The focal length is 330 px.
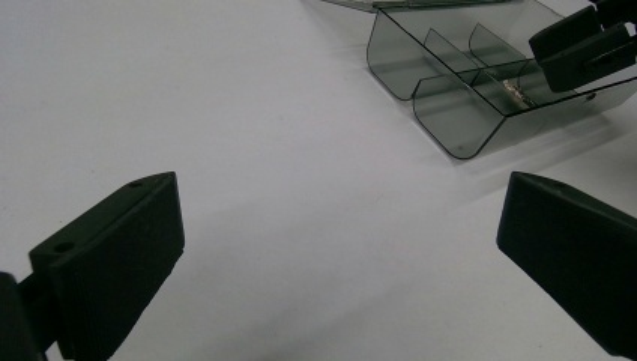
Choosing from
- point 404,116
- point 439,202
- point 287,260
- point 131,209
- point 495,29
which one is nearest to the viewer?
point 131,209

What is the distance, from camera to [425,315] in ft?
0.469

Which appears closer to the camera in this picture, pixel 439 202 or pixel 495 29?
pixel 439 202

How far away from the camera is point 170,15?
0.257 meters

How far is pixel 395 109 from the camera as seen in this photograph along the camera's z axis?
0.234 m

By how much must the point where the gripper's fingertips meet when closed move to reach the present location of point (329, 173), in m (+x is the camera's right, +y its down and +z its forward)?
(-0.003, -0.010, 0.072)

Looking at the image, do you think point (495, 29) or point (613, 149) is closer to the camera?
point (613, 149)

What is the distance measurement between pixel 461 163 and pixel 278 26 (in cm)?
18.7

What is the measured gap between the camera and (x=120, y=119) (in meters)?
0.180

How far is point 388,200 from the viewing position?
7.08 inches

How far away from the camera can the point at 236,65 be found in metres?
0.231

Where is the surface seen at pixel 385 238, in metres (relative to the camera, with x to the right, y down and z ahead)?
(0.035, 0.030, 0.164)

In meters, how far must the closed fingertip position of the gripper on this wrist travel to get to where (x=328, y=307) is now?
0.054

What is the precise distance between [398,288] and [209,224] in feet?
0.302

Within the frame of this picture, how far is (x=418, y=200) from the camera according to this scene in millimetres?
184

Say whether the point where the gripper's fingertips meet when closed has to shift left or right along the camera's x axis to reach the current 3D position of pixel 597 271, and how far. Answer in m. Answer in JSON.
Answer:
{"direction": "right", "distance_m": 0.047}

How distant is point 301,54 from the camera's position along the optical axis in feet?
0.837

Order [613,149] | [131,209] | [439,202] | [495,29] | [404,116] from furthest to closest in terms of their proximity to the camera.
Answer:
[495,29] → [613,149] → [404,116] → [439,202] → [131,209]

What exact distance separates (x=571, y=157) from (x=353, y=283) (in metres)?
0.203

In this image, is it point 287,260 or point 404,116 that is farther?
point 404,116

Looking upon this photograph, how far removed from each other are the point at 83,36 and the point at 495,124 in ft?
0.879

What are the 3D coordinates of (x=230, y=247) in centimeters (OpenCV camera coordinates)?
(-3.9, 3.0, 14.6)

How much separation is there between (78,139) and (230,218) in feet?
0.301

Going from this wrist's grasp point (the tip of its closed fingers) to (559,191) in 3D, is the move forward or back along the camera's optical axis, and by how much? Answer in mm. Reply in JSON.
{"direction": "back", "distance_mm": 38}

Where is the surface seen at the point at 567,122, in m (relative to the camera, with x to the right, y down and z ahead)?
(0.185, -0.042, 0.238)

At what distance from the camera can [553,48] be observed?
0.236 metres
